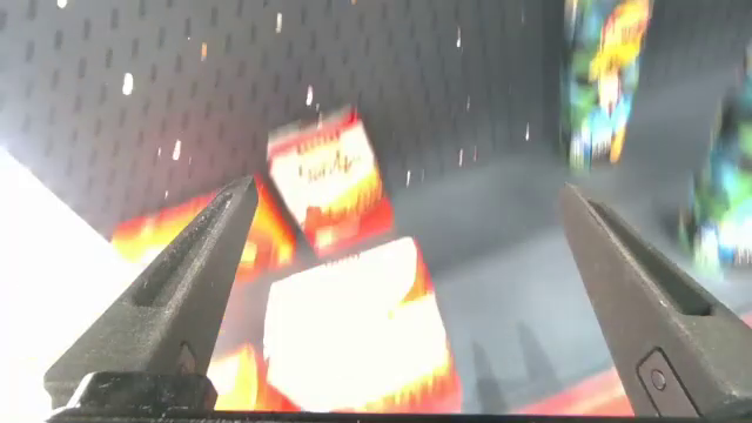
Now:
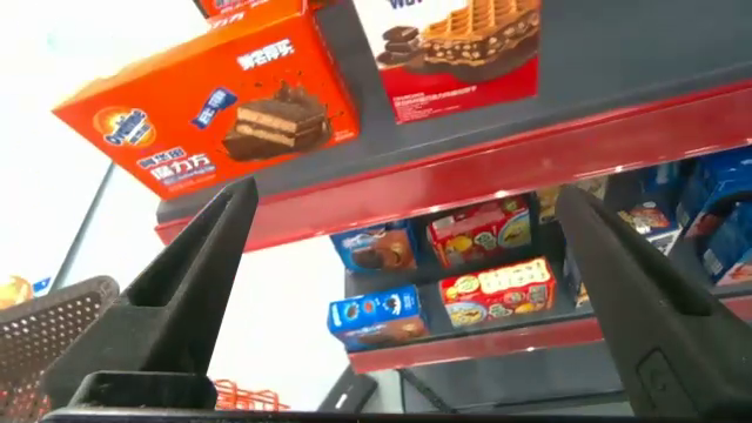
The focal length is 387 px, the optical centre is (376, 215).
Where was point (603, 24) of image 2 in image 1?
[493, 312]
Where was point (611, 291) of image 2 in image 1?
on the gripper
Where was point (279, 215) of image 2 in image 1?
out of view
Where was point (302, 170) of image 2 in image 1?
out of view
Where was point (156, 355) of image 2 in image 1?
on the gripper
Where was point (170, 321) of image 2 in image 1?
on the gripper
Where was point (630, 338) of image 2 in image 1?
on the gripper
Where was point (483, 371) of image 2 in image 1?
out of view
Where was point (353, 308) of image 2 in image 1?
out of view
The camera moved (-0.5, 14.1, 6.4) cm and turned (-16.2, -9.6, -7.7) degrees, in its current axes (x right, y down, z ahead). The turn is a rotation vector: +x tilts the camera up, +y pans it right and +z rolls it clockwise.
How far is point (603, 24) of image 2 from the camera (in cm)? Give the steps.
In image 1: (493, 312)
Lens distortion: small
With the camera's turn undone = (493, 312) rotated by (16.2, 9.6, 7.7) degrees = (555, 223)
Shift in y = 223 − 24 = 199 px
Pixels from centre = 223 − 215 = 8 px
Depth = (focal length × move down − pixels from centre × move ahead) / shift = (387 × 14.1 − 8 × 6.4) / 199 = (5456.7 − 51.2) / 199 = 5405.5 / 199 = 27.2 cm
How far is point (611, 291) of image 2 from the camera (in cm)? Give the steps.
In image 1: it moves with the camera, so can't triangulate
Estimated depth ≈ 9.6 cm
